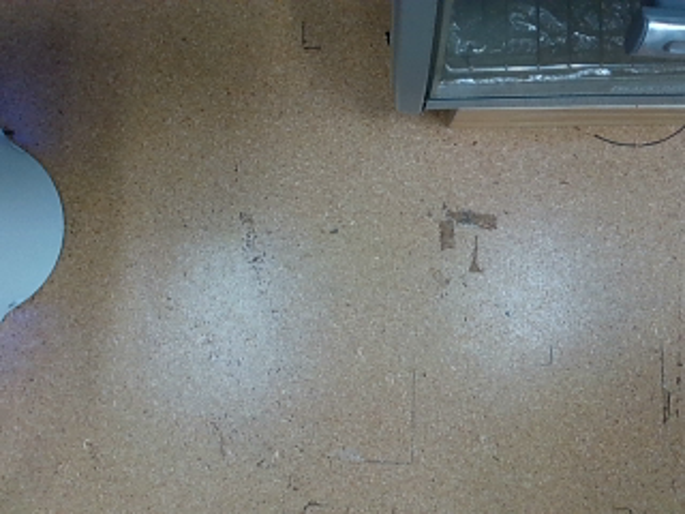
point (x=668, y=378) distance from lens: 0.508 m
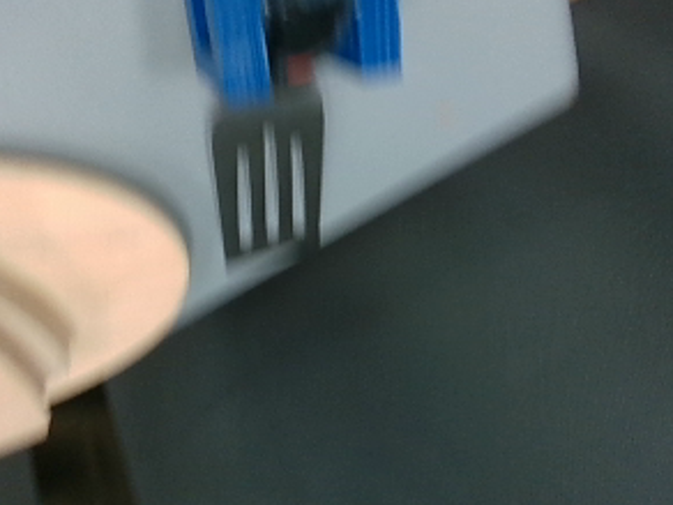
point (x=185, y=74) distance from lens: 0.227 m
